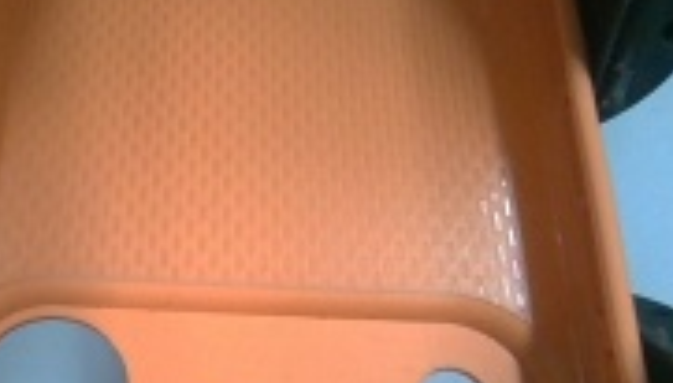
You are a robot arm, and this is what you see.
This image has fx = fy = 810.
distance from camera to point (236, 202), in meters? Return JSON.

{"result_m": 0.087}

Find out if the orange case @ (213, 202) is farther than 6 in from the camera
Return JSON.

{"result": false}

